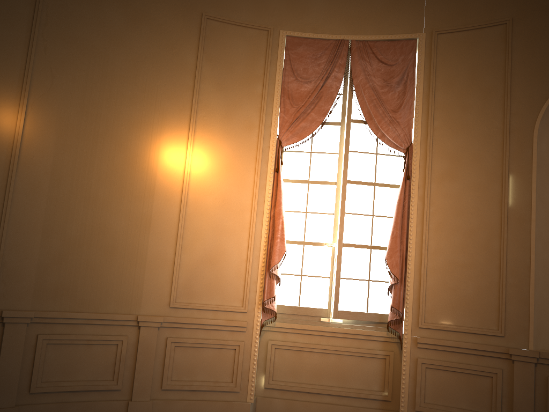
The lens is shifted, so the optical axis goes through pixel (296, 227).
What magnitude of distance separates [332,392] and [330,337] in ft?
1.68

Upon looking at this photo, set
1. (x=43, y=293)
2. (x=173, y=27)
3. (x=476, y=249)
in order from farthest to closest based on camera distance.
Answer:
(x=173, y=27), (x=476, y=249), (x=43, y=293)

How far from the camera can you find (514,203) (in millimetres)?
4035

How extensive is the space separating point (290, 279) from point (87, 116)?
2349 mm

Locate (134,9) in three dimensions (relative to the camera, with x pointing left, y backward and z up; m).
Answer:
(1.48, -4.33, 1.98)

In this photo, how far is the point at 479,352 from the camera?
398 centimetres

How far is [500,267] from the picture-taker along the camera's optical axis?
402 cm

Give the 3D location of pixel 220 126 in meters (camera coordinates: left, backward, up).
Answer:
(0.72, -4.54, 0.97)

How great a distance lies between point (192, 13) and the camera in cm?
456

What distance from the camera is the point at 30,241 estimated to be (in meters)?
3.75

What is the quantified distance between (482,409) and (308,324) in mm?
1670

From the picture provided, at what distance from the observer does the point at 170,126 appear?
4387 mm

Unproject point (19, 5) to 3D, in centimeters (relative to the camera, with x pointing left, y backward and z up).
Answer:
(219, -376, 176)

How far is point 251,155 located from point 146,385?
7.45 ft

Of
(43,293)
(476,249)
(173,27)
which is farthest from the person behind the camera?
(173,27)

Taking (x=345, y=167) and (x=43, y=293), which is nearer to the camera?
(x=43, y=293)

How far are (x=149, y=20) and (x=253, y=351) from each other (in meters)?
3.20

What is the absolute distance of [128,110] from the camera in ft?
13.9

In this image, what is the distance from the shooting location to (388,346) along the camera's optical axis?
4.52 metres

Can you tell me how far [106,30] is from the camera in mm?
4191

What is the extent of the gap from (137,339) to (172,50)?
2662 mm

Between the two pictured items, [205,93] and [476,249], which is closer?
[476,249]

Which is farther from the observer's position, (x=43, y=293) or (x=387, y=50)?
(x=387, y=50)
